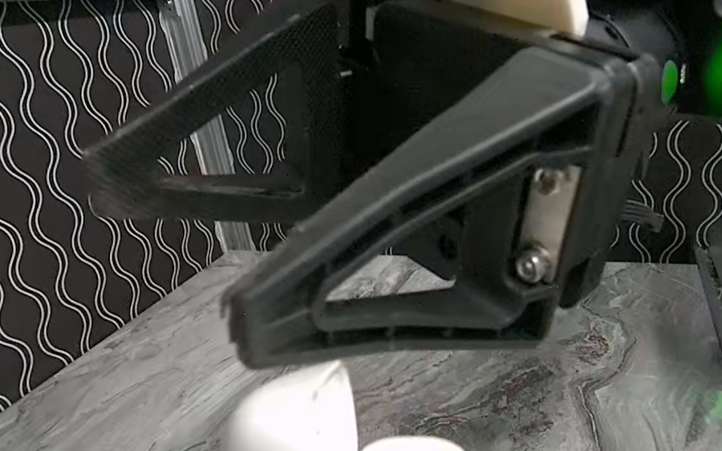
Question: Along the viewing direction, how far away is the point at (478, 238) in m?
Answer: Around 0.124 meters.

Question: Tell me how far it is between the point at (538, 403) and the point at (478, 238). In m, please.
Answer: Around 0.389 meters.

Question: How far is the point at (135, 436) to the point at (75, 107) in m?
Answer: Around 0.417 meters.

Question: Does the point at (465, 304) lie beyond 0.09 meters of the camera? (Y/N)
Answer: Y.

